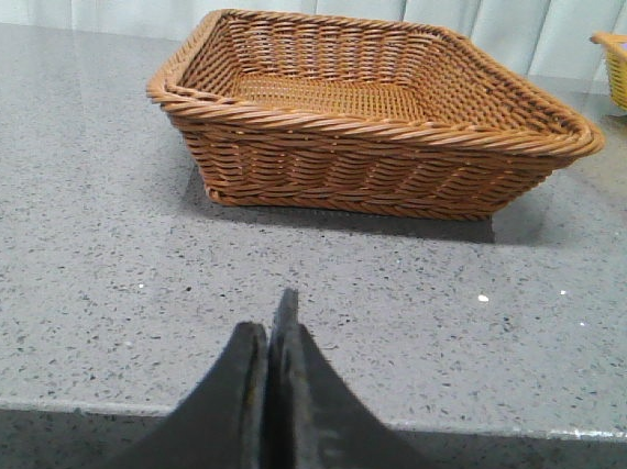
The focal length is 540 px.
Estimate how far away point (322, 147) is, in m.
0.27
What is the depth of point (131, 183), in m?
0.33
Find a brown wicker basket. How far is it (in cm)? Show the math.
Location: (363, 122)
Opposite edges: (153, 102), (598, 129)
Apparent span = √((598 − 153)² + (129 − 102)²) = 446 px
True span ≈ 23.0 cm
Depth = focal length × true span ÷ apparent span = 540 × 23.0 ÷ 446 = 27.8 cm
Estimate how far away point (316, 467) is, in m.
0.06
